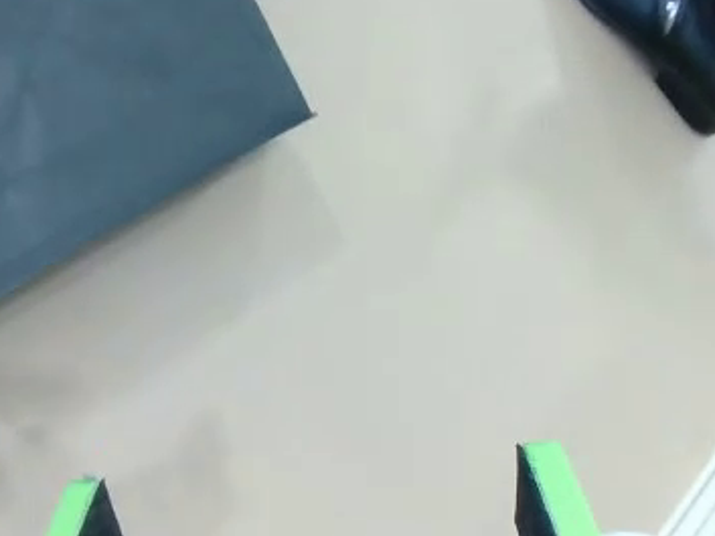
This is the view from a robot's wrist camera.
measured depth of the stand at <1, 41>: 0.295 meters
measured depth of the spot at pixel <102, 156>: 0.321 meters
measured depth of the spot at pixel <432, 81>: 0.479 meters
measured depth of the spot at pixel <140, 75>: 0.329 meters
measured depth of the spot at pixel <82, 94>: 0.315 meters
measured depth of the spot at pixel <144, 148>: 0.331 meters
